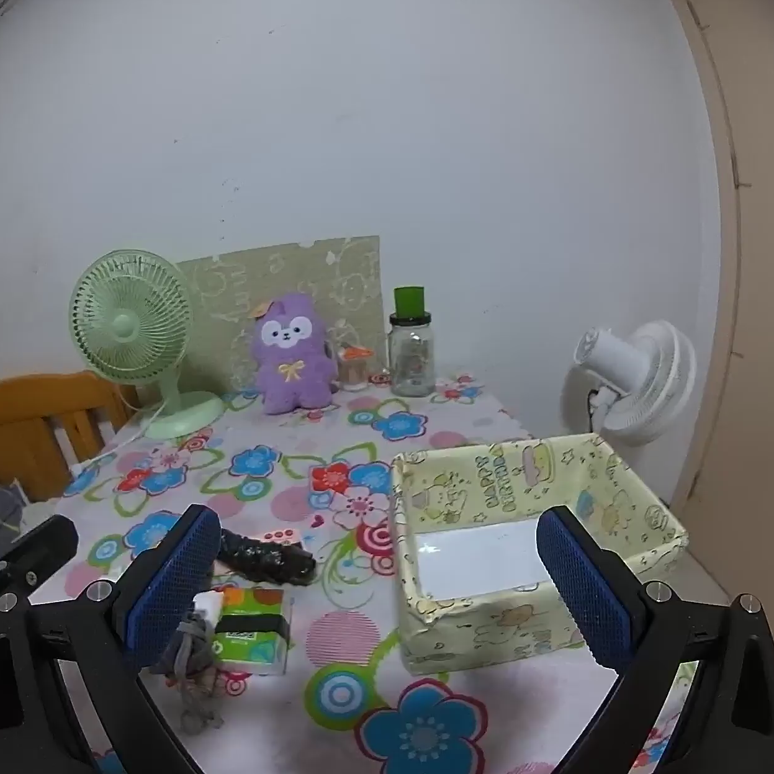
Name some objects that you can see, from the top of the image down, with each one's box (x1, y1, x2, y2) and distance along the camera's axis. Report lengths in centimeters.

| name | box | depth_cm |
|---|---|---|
| green patterned board | [178, 236, 386, 392] | 71.1 |
| green desk fan | [69, 250, 224, 439] | 46.1 |
| purple plush toy | [251, 293, 336, 414] | 62.9 |
| glass jar | [388, 313, 435, 397] | 63.3 |
| white fan | [574, 321, 696, 444] | 64.4 |
| green tissue pack | [213, 587, 292, 675] | 23.0 |
| grey cable | [151, 611, 223, 736] | 18.9 |

